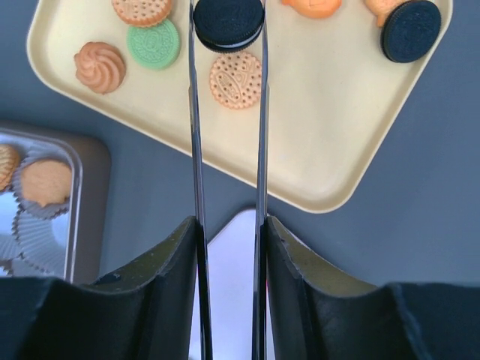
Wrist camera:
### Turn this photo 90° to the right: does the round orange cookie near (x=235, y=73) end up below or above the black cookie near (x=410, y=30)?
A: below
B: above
B

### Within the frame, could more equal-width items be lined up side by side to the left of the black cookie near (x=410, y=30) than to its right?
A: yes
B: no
A

